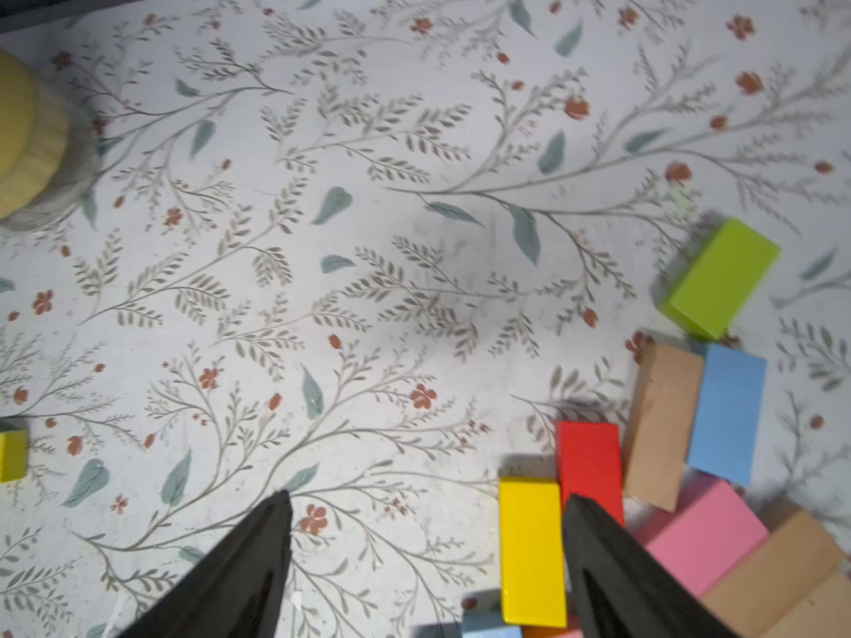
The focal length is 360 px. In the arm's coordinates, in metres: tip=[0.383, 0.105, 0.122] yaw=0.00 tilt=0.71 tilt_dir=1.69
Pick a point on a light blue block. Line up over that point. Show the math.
Light blue block: at (721, 453)
Going straight down, the gripper lands at: (453, 457)
Gap right in the picture: about 0.134 m
Gap up in the picture: about 0.006 m
Picture right, in the arm's axes = (cos(yaw), sin(yaw)) = (cos(0.00), sin(0.00)) = (1.000, 0.000)
Picture up, in the arm's axes = (-sin(yaw), cos(yaw)) = (0.000, 1.000)
Move = gap right * picture right + gap up * picture up = 0.134 * (1.000, 0.000) + 0.006 * (0.000, 1.000) = (0.134, 0.006) m
New position = tip + move = (0.383, 0.105) + (0.134, 0.006) = (0.517, 0.111) m
Length of the move = sqrt(0.134^2 + 0.006^2) = 0.134 m
Lined up before moving (within 0.02 m)? 0.134 >= 0.02, so no
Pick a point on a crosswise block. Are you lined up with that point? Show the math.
Crosswise block: at (710, 293)
Going straight down, the gripper lands at: (453, 457)
Gap right in the picture: about 0.139 m
Gap up in the picture: about 0.082 m
Picture right, in the arm's axes = (cos(yaw), sin(yaw)) = (cos(0.00), sin(0.00)) = (1.000, 0.000)
Picture up, in the arm's axes = (-sin(yaw), cos(yaw)) = (0.000, 1.000)
Move = gap right * picture right + gap up * picture up = 0.139 * (1.000, 0.000) + 0.082 * (0.000, 1.000) = (0.139, 0.082) m
New position = tip + move = (0.383, 0.105) + (0.139, 0.082) = (0.522, 0.187) m
Length of the move = sqrt(0.139^2 + 0.082^2) = 0.161 m
Lined up (within 0.02 m)? 0.161 >= 0.02, so no
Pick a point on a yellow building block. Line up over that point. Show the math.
Yellow building block: at (533, 599)
Going straight down, the gripper lands at: (453, 457)
Gap right in the picture: about 0.040 m
Gap up in the picture: about -0.060 m
Picture right, in the arm's axes = (cos(yaw), sin(yaw)) = (cos(0.00), sin(0.00)) = (1.000, 0.000)
Picture up, in the arm's axes = (-sin(yaw), cos(yaw)) = (0.000, 1.000)
Move = gap right * picture right + gap up * picture up = 0.040 * (1.000, 0.000) + (-0.060) * (0.000, 1.000) = (0.040, -0.060) m
New position = tip + move = (0.383, 0.105) + (0.040, -0.060) = (0.423, 0.045) m
Length of the move = sqrt(0.040^2 + (-0.060)^2) = 0.072 m
Lined up before moving (within 0.02 m)? 0.072 >= 0.02, so no
